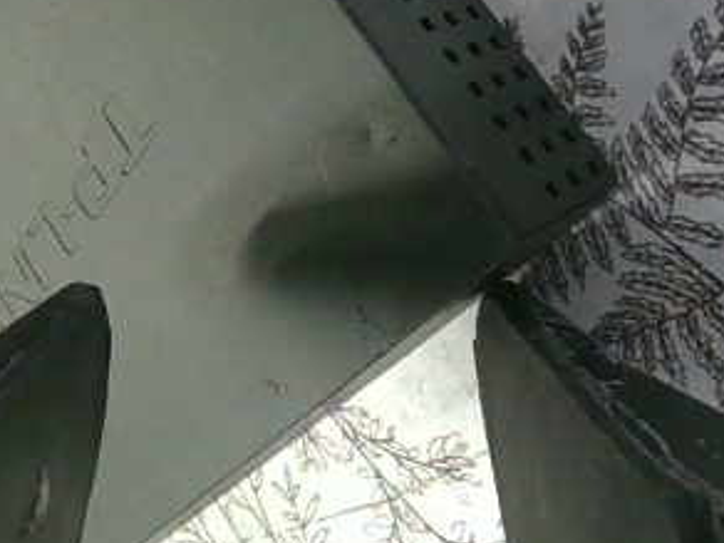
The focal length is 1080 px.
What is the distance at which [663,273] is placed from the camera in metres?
0.14

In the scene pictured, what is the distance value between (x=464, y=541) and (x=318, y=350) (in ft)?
0.16

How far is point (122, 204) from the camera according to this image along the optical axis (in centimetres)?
16.3

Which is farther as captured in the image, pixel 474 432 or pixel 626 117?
pixel 474 432

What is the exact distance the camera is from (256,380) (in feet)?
0.51

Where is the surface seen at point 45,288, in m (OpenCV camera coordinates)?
(-0.055, 0.003, 0.184)

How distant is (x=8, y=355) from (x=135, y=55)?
0.06m

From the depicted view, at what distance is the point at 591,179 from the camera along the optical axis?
132 mm

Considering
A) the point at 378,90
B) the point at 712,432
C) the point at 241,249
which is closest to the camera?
the point at 712,432

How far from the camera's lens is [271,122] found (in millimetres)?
137

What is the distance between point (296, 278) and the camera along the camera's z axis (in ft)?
0.47

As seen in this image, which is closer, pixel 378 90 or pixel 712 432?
pixel 712 432

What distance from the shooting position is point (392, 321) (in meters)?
0.14

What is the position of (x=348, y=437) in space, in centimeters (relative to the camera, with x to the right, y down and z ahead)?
(-0.3, 2.8, 18.5)

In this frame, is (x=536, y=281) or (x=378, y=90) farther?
(x=536, y=281)

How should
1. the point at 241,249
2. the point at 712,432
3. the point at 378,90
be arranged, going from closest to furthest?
the point at 712,432, the point at 378,90, the point at 241,249

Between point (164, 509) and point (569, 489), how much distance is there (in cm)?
9.7

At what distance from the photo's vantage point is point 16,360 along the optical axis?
0.357ft

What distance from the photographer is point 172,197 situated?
0.509 feet

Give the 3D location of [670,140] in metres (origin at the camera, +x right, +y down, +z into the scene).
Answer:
(0.037, -0.016, 0.130)

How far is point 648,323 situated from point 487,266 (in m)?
0.03

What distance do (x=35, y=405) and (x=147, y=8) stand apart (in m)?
0.06

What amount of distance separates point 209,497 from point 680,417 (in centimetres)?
9.7
